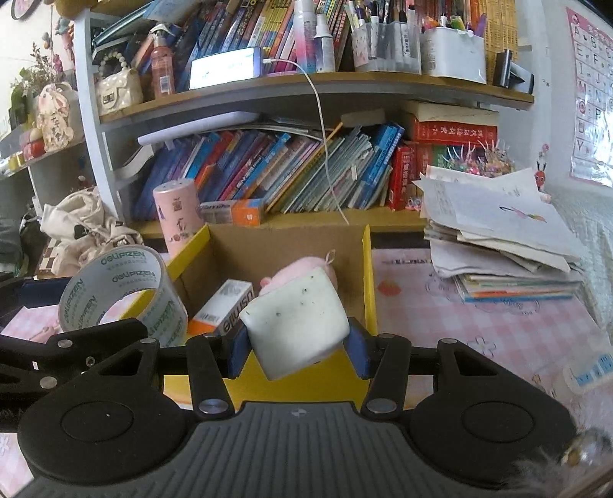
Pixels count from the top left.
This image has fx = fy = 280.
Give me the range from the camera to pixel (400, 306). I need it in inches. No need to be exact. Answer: Roughly 16 in.
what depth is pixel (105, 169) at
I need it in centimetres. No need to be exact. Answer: Pixel (105, 169) sits about 52 cm away.
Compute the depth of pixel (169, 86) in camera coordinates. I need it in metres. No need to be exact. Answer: That's 0.46 m.
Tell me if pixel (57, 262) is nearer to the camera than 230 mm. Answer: nope
